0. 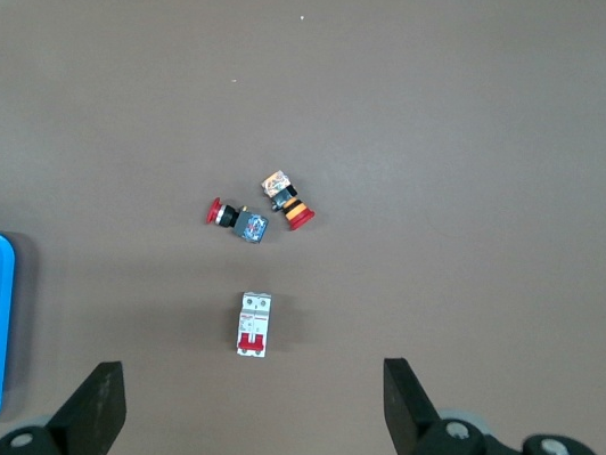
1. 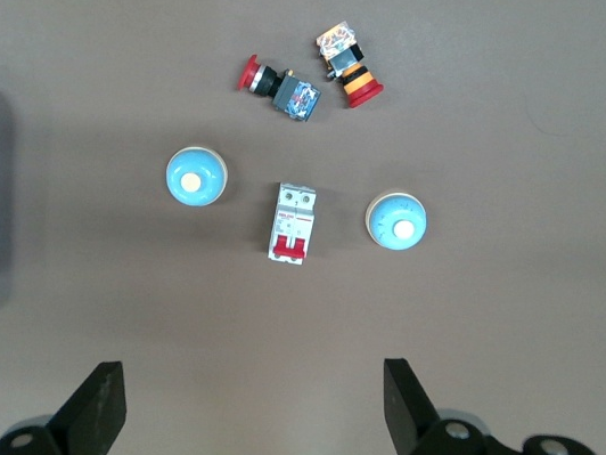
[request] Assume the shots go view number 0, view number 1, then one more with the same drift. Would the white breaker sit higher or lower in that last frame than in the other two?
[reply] higher
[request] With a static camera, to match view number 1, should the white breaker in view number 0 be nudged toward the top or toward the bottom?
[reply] toward the top
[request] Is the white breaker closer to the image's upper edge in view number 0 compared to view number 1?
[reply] no
